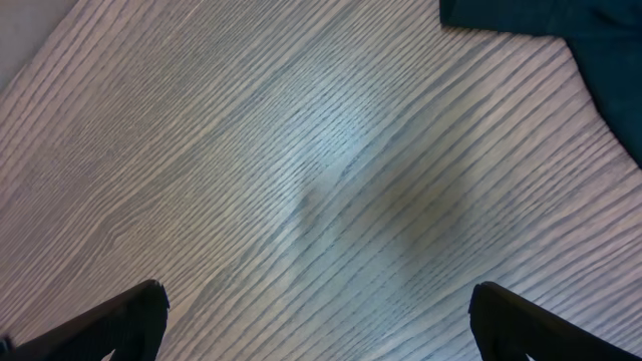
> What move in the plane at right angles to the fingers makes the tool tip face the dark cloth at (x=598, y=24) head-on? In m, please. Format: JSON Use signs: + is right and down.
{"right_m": 0.180, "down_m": -0.075}
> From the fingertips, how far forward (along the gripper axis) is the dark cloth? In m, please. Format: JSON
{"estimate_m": 0.160}
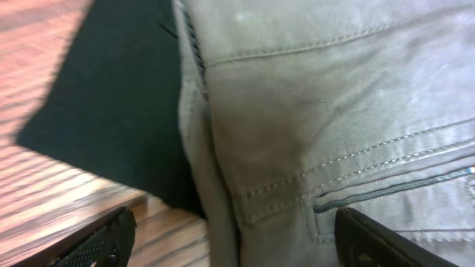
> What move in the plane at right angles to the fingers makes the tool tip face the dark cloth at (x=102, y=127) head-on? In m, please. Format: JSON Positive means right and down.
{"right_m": -0.058, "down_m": -0.030}
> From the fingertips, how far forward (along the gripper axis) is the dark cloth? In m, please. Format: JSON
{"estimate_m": 0.024}
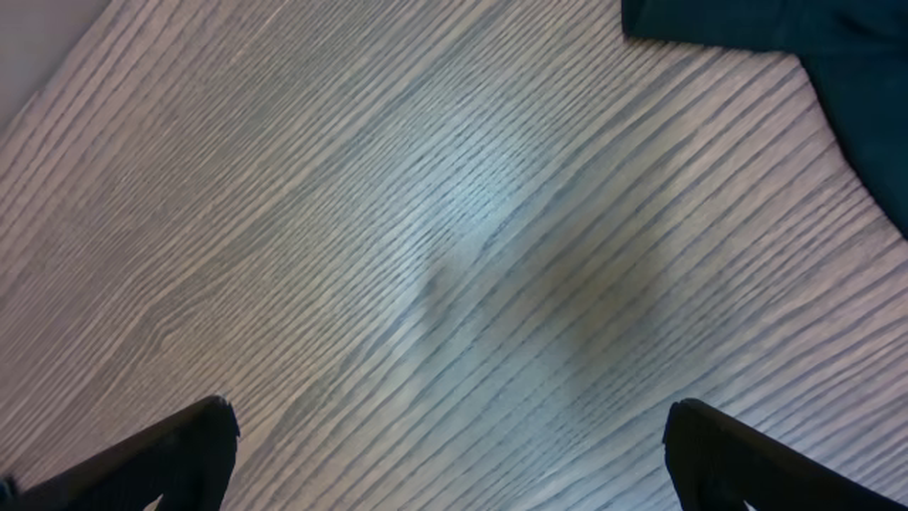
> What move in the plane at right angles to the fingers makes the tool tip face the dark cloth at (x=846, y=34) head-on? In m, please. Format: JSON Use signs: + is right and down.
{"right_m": 0.180, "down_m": -0.075}
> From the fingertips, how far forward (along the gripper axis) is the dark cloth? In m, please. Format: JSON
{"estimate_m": 0.160}
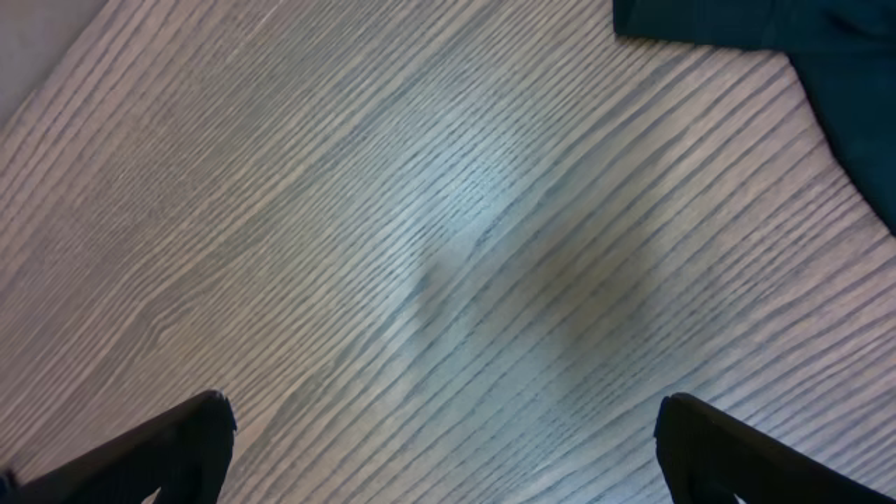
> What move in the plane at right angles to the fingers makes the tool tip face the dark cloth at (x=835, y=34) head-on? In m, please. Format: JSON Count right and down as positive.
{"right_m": 0.180, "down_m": -0.075}
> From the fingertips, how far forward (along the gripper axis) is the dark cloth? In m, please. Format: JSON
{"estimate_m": 0.160}
